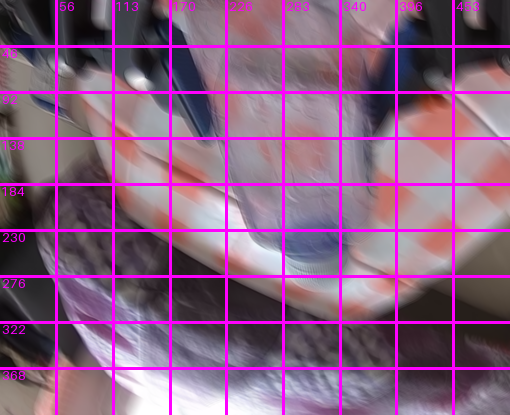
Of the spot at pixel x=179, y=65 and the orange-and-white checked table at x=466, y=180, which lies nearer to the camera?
spot at pixel x=179, y=65
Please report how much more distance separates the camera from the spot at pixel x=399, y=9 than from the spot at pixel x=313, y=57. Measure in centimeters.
11.2
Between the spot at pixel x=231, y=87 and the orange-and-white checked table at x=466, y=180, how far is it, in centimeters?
31.5
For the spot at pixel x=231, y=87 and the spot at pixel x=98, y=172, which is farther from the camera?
spot at pixel x=98, y=172
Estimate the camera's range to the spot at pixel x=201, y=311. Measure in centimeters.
47.4
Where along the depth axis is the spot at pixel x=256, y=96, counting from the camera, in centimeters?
8.6
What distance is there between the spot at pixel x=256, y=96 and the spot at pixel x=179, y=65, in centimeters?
2.7
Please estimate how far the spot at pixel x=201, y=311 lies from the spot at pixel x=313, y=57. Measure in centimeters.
47.0
